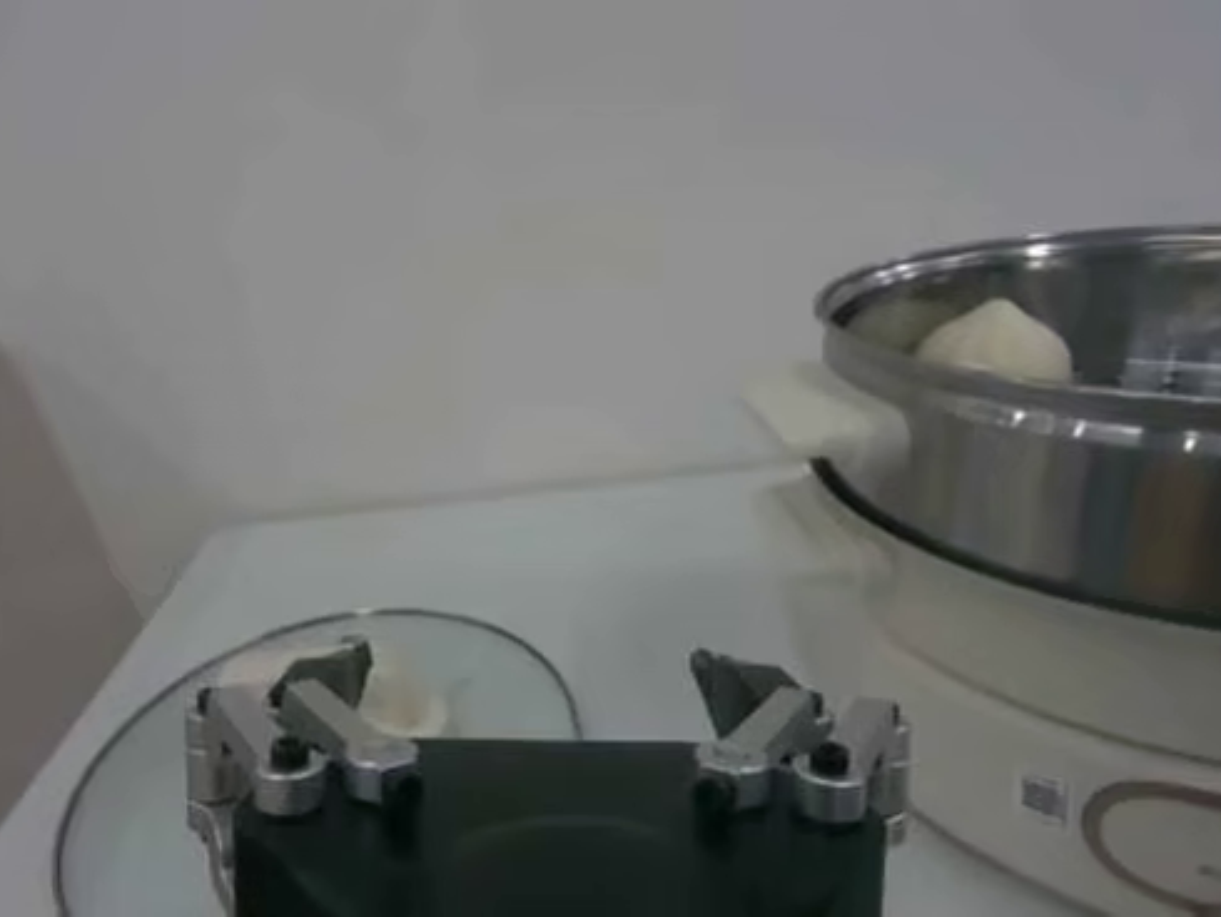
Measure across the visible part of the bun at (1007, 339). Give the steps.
Real size: about 6.4 cm
Endpoints: (941, 326), (1067, 352)
Size in pixels = sqrt((1067 - 941)^2 + (352 - 326)^2) = 129 px
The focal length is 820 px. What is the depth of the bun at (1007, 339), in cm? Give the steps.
Depth = focal length * real size / size in pixels = 820 * 6.4 / 129 = 40.7 cm
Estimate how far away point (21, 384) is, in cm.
75.7
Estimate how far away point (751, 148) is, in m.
0.641
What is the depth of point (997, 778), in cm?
32.3
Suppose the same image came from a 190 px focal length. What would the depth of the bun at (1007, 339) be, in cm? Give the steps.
Depth = focal length * real size / size in pixels = 190 * 6.4 / 129 = 9.4 cm
